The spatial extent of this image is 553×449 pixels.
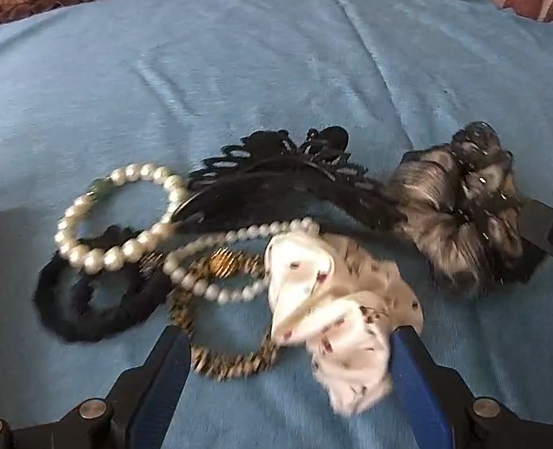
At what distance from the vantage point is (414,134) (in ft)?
0.79

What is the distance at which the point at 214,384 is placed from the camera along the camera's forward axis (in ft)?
0.49

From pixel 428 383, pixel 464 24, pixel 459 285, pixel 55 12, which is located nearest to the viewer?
pixel 428 383

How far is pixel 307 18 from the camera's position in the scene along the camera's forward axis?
1.036 feet

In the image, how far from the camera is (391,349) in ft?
0.35

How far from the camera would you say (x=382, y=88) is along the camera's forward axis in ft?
0.87

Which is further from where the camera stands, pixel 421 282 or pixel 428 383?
pixel 421 282

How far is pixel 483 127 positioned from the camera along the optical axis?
0.597 ft

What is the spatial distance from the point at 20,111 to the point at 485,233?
0.31 m

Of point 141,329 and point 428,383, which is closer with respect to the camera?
point 428,383

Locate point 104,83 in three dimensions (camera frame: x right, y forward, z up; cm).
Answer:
(-12.7, 24.4, 10.3)

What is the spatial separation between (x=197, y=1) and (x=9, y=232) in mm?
281

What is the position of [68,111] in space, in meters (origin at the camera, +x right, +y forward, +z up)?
(-0.145, 0.226, 0.079)

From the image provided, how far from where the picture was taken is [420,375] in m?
0.08

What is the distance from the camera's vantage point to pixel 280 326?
4.86 inches

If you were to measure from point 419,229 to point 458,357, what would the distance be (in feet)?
0.22

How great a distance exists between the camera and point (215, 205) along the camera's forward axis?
0.17 meters

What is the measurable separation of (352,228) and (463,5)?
413 mm

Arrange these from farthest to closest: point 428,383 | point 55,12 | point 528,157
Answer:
point 55,12, point 528,157, point 428,383

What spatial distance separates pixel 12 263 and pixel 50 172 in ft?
0.20

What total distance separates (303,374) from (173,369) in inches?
3.21

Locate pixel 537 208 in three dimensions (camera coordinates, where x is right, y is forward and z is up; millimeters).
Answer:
(116, 139, 8)
